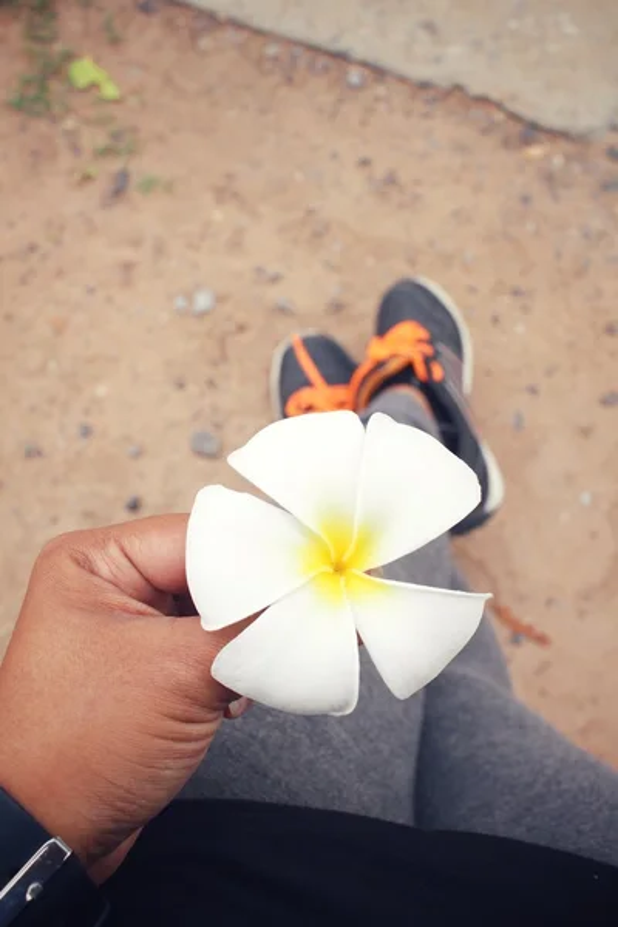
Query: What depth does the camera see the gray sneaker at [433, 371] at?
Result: 47.5 in
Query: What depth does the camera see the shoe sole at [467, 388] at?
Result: 49.5 in
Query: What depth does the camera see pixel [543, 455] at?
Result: 49.2 in
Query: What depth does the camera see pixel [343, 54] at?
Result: 53.3 in
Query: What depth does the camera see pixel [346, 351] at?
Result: 50.8 in
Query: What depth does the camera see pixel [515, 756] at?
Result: 34.6 in
